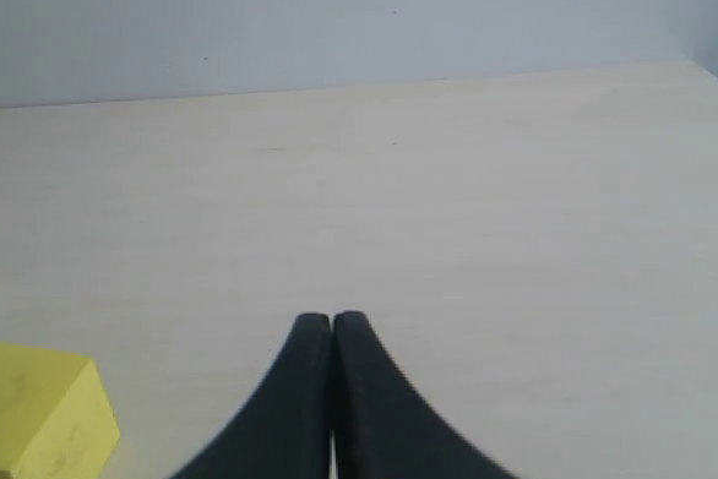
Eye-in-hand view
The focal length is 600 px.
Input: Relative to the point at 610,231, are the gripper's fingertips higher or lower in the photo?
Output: lower
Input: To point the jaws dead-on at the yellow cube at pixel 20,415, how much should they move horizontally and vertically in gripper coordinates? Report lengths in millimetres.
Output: 129 left, 107 down
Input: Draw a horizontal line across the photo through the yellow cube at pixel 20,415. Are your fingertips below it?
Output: no
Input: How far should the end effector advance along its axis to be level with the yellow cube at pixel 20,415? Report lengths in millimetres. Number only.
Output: 110
